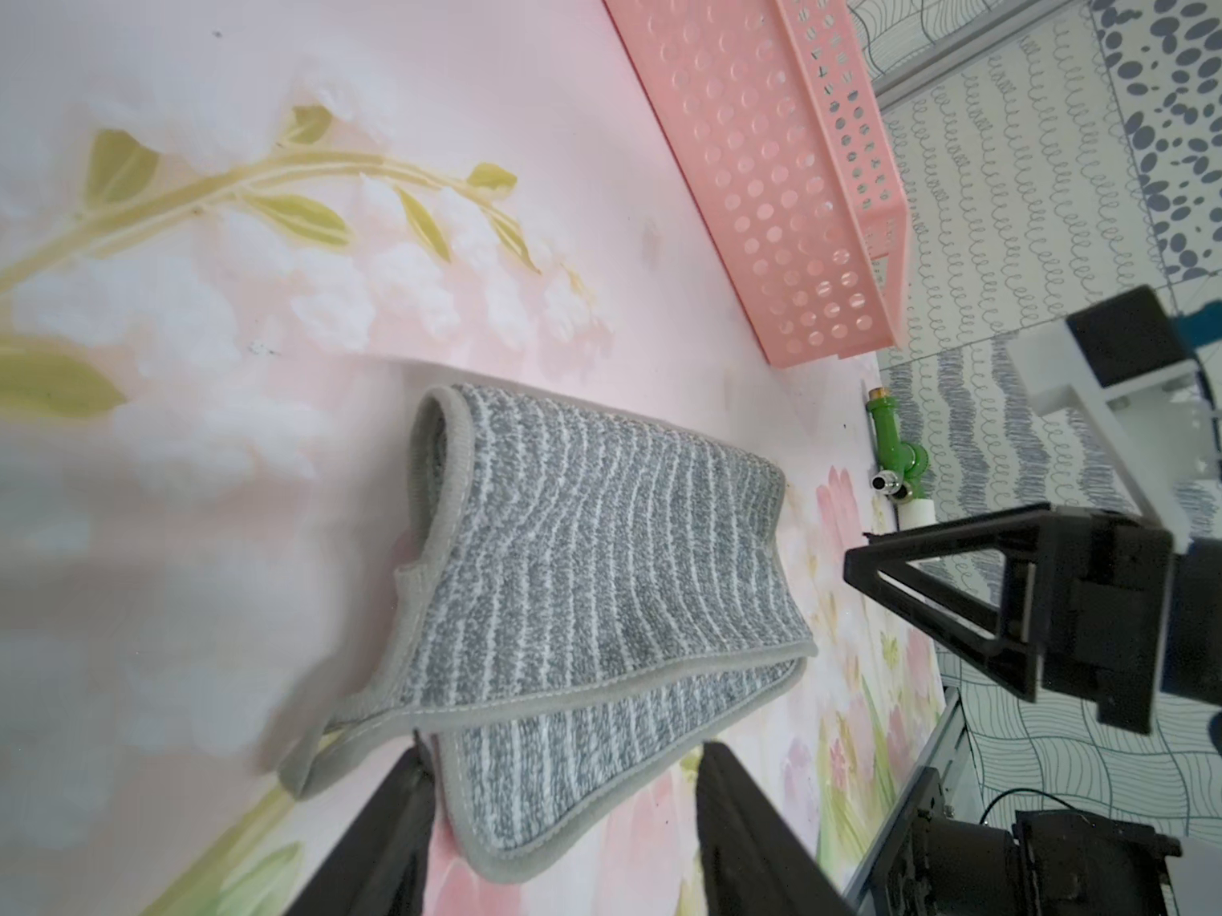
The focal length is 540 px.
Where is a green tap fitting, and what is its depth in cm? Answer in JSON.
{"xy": [905, 459], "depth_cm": 57.5}
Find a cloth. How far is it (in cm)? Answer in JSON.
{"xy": [600, 626], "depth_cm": 19.3}
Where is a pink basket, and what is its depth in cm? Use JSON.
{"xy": [755, 82], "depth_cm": 30.2}
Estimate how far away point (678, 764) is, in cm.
24.1
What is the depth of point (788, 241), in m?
0.344
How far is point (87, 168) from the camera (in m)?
0.124
